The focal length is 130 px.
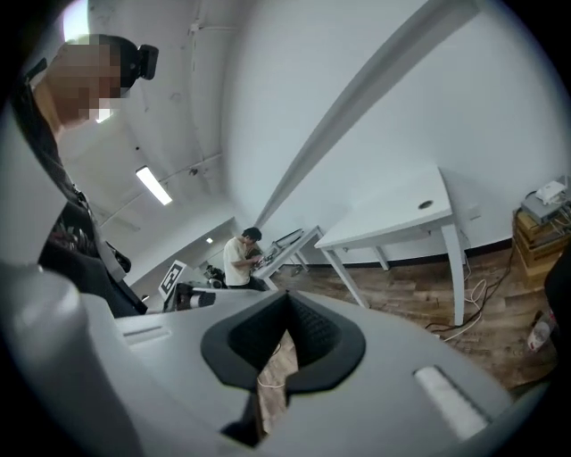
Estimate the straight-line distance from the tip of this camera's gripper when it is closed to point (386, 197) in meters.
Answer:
0.969

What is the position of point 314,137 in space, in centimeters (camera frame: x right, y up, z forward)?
(23.1, 75.5, 103.9)

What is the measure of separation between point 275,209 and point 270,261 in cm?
119.6

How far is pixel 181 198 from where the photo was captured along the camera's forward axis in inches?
121.79

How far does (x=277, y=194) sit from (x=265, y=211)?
2.481 ft

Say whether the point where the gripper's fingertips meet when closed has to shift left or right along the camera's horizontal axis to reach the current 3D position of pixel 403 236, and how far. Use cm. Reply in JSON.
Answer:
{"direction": "right", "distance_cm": 47.8}

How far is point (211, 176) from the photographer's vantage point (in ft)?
9.980

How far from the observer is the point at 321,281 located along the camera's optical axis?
6.150 feet

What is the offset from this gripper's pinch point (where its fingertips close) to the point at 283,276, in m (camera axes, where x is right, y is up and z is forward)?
(-0.104, -1.201, 3.048)

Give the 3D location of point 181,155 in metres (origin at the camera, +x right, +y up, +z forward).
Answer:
(-2.084, 1.356, 2.060)

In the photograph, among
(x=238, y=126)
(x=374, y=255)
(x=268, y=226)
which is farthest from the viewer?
(x=268, y=226)

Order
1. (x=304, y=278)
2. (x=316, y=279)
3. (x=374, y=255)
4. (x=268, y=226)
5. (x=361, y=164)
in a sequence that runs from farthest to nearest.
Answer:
(x=268, y=226), (x=304, y=278), (x=316, y=279), (x=374, y=255), (x=361, y=164)

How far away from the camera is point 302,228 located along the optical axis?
2099mm

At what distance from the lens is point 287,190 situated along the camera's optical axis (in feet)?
6.085

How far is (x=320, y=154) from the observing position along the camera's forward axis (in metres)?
1.163

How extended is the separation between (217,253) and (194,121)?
155.23 inches

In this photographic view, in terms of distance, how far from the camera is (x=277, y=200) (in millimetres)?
2224

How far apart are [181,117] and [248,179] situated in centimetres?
154.1

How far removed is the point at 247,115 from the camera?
1.353 m

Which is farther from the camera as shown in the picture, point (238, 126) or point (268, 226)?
point (268, 226)

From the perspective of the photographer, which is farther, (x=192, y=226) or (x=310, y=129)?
(x=192, y=226)

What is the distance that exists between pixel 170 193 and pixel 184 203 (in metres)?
0.741

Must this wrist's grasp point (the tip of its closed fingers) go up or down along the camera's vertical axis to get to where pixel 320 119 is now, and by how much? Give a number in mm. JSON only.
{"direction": "up", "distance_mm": 822}

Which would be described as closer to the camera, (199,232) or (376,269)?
(376,269)

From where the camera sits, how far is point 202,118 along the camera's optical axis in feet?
5.244

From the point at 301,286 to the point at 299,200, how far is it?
1423 millimetres

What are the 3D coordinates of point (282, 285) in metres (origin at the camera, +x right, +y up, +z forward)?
(-0.115, -1.274, 2.692)
